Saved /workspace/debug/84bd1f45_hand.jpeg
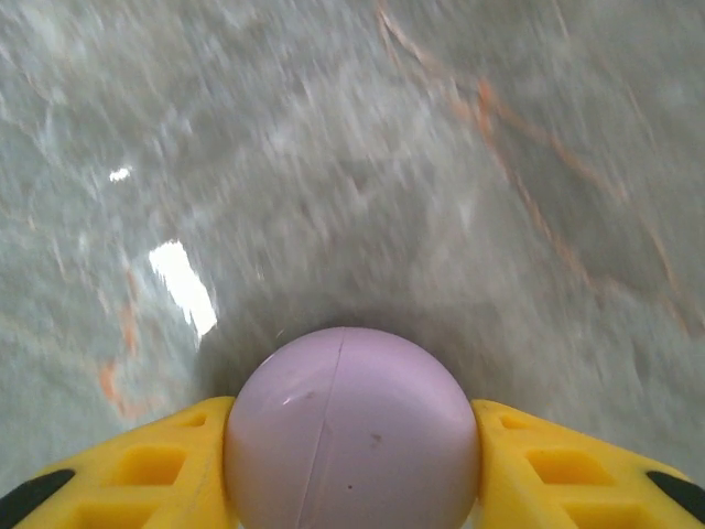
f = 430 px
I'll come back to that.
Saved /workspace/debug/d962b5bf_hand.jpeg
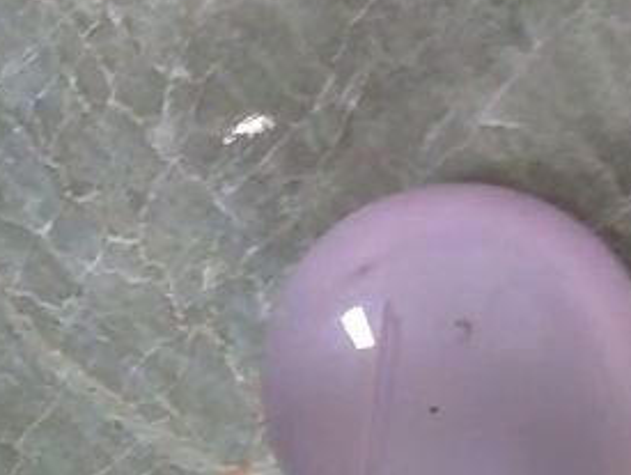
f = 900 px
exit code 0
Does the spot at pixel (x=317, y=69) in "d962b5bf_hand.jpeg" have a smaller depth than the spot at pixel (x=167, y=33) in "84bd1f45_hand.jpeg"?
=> no
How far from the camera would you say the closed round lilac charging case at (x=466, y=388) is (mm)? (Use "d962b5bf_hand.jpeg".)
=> around 101 mm
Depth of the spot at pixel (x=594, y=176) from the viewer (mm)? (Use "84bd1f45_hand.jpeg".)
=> around 91 mm
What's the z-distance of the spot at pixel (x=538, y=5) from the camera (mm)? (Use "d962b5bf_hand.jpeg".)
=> around 112 mm
